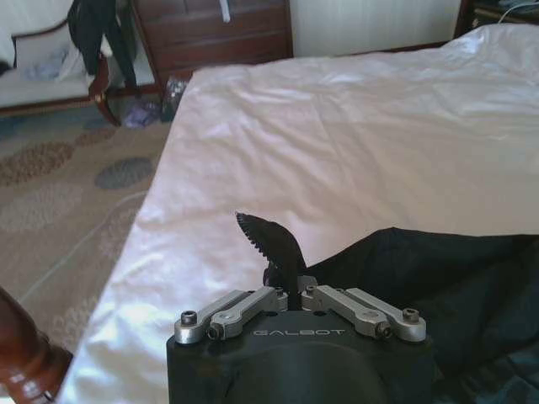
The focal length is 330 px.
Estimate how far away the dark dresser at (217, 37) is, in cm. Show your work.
Physical span ≈ 113.3 cm
Endpoints: (144, 44), (289, 32)
Span in pixels = √((289 − 144)² + (44 − 32)²) = 145 px
Distance = focal length × physical span ÷ span in pixels = 330 × 113.3 ÷ 145 = 257.9 cm
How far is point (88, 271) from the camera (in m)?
1.420
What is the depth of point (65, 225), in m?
1.695
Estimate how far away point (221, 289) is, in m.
0.474
